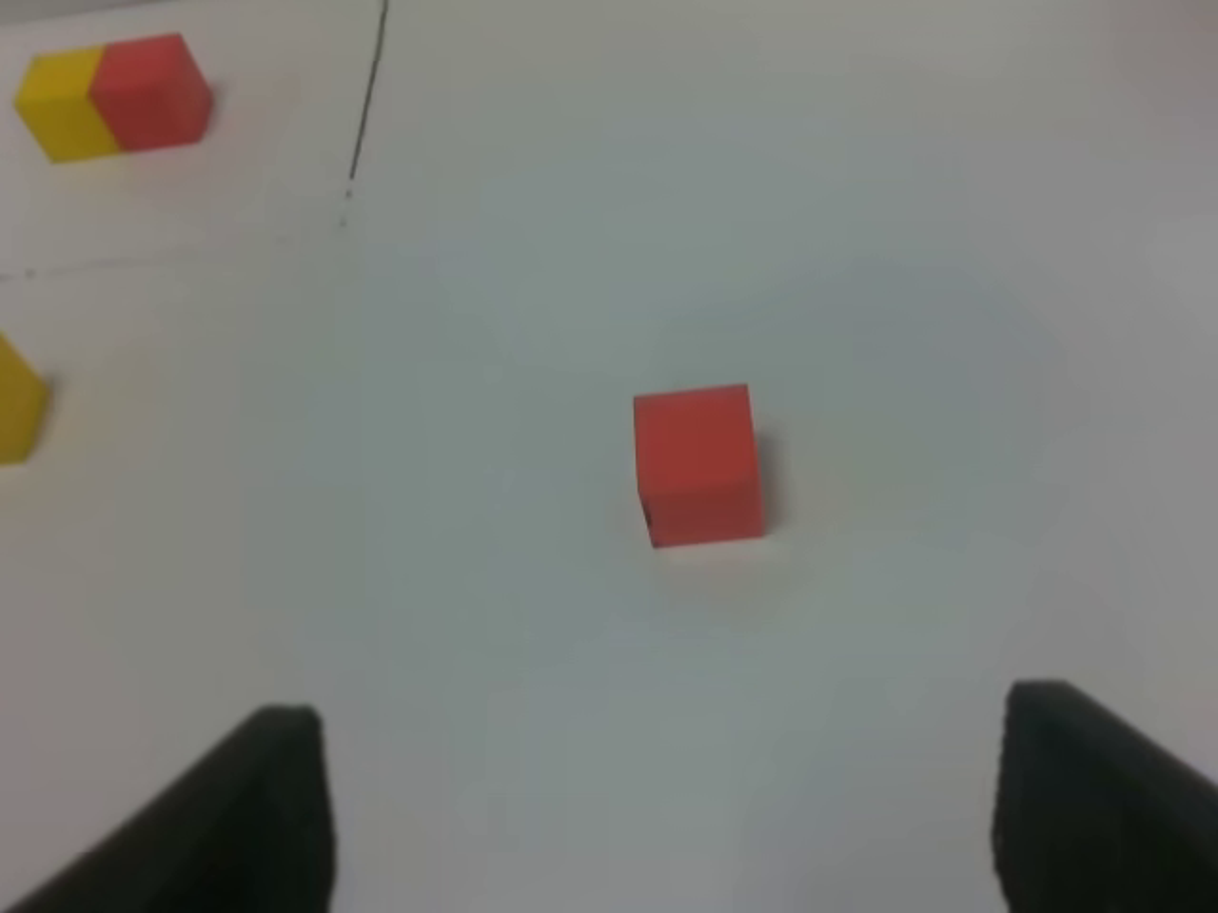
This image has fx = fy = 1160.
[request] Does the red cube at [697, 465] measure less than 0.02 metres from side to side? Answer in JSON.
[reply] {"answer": false}
